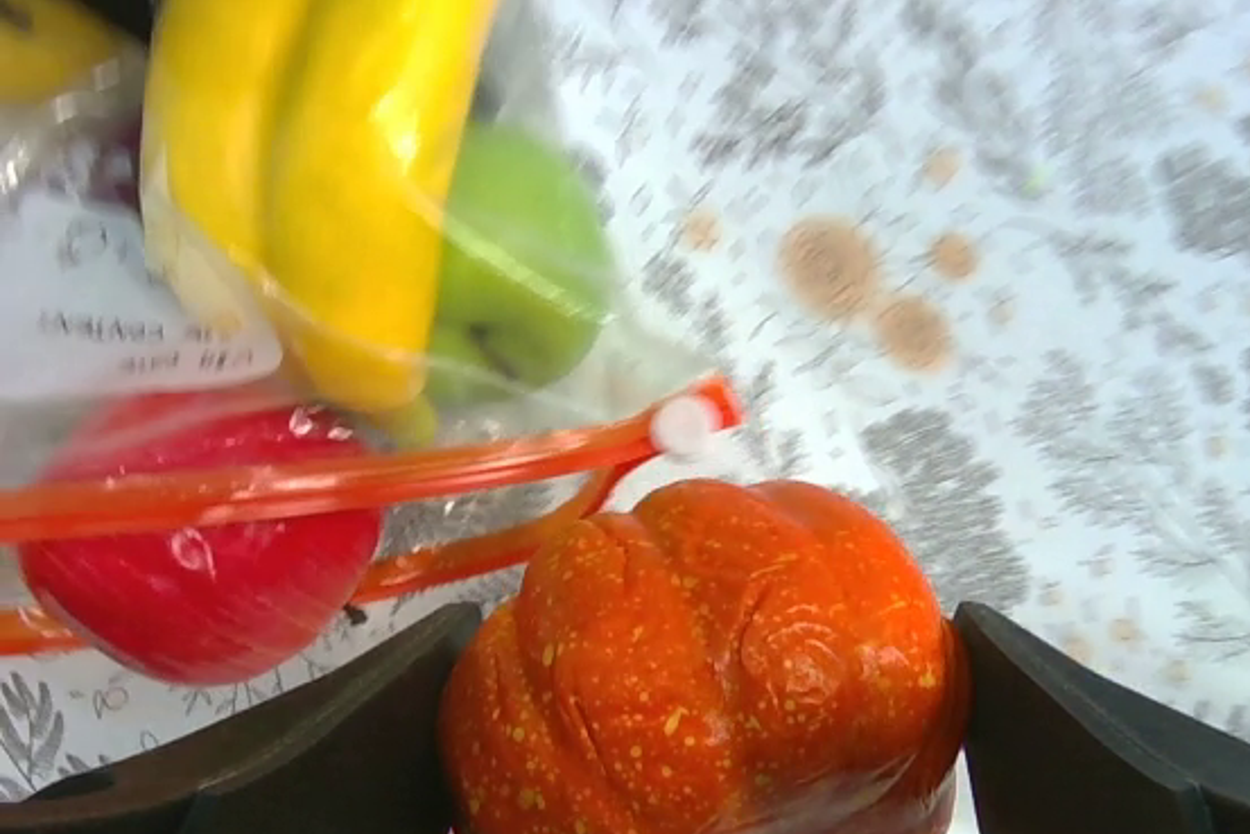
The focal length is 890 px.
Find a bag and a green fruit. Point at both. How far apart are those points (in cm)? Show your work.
Bag: pixel (319, 387), depth ≈ 20.8 cm
Green fruit: pixel (525, 292), depth ≈ 22.8 cm
Gap across the image ≈ 5.2 cm
Depth gap = 22.8 - 20.8 = 2.0 cm
Straight-line distance = √(gap across the image² + depth gap²) = √(5.2² + 2.0²) = 5.6 cm
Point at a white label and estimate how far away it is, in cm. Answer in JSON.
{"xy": [93, 326], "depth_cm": 20.0}
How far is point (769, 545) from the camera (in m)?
0.119
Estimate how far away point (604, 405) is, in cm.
30.5
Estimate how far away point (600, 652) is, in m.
0.108
